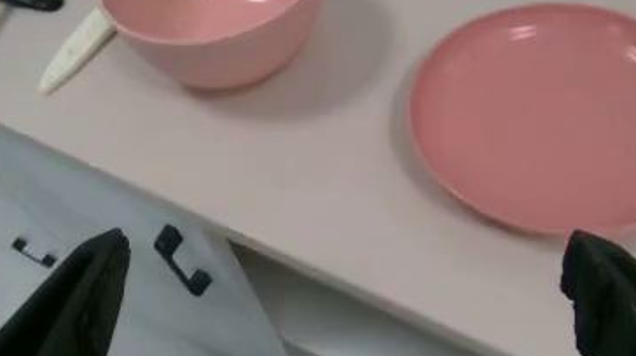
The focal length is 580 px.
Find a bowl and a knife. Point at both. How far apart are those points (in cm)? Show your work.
Bowl: pixel (212, 11), depth ≈ 42.0 cm
Knife: pixel (77, 53), depth ≈ 42.5 cm
Gap across the image ≈ 10.5 cm
Depth gap = 42.5 − 42.0 = 0.5 cm
Distance = √(gap across the image² + depth gap²) = √(10.5² + 0.5²) = 10.5 cm
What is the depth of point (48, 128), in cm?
39.9
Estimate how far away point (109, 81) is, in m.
0.412
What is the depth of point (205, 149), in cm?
37.0
